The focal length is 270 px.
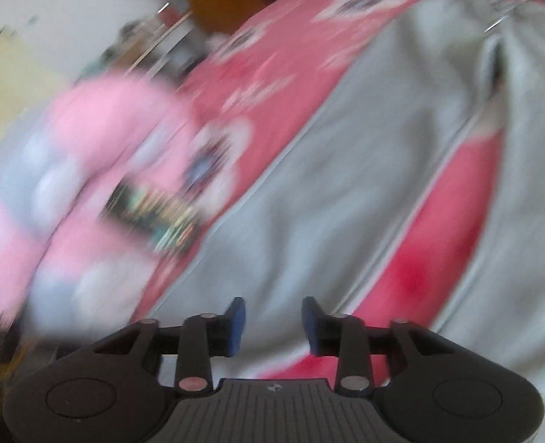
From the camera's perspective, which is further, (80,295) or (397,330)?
(80,295)

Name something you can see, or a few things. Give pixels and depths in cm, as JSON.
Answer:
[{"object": "phone", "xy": [154, 213], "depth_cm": 40.0}]

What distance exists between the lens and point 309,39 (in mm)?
518

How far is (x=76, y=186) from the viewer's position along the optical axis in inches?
13.07

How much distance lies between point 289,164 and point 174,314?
25.1 cm

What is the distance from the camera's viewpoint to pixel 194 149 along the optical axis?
0.473m

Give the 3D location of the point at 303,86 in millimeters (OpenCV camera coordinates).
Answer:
(51, -230, 428)

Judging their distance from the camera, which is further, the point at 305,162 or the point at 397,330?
the point at 305,162

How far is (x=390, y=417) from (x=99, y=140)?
41.9cm

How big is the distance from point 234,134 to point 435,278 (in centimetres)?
39.9

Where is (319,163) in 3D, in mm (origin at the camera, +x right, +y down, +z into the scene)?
(55, -69, 323)

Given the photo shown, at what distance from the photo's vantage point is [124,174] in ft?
1.306

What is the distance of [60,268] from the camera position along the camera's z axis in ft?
1.074

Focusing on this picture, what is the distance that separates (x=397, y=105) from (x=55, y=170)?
0.455 metres

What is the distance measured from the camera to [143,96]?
35.1cm

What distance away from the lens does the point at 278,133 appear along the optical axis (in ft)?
1.317

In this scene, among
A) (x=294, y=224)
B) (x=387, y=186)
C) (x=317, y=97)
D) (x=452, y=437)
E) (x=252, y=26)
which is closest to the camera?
(x=452, y=437)

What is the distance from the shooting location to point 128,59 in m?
1.416
